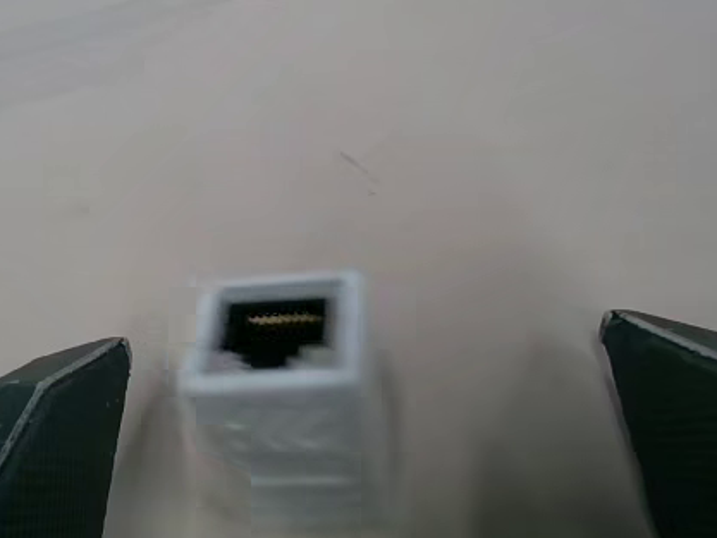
| coupler (x, y) | [277, 391] |
| depth to the point at [446, 262] | 12 cm |
| the point at [504, 339] depth estimate | 11 cm |
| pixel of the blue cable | Not found |
